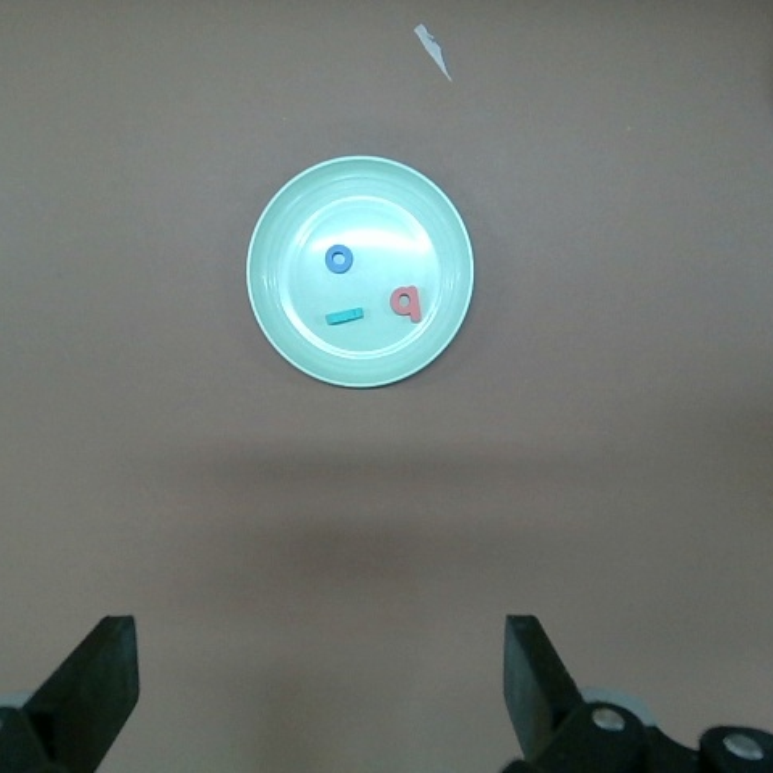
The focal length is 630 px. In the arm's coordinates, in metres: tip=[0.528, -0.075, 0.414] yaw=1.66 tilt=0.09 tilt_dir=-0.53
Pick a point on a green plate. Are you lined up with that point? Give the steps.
Green plate: pixel (359, 232)
Going straight down, the gripper lands at: (374, 389)
Error right in the picture ≈ -0.009 m
Error up in the picture ≈ 0.141 m
Picture right, in the arm's axes = (cos(yaw), sin(yaw)) = (cos(1.66), sin(1.66)) = (-0.089, 0.996)
Picture up, in the arm's axes = (-sin(yaw), cos(yaw)) = (-0.996, -0.089)
Move = error right · picture right + error up · picture up = -0.009 · (-0.089, 0.996) + 0.141 · (-0.996, -0.089) = (-0.140, -0.022) m
Target = tip + move = (0.528, -0.075) + (-0.140, -0.022) = (0.388, -0.097) m
Length of the move = √((-0.140)² + (-0.022)²) = 0.142 m
Lined up (within 0.02 m)? 0.142 ≥ 0.02, so no
